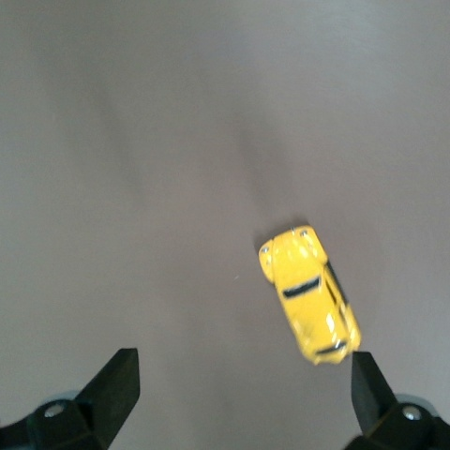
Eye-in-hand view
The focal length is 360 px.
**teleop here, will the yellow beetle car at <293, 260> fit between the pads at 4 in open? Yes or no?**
yes

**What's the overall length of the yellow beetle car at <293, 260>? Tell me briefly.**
Tip to tip, the yellow beetle car at <293, 260> measures about 4.0 in.

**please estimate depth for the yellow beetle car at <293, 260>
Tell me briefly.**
The camera is separated from the yellow beetle car at <293, 260> by 10.1 in.

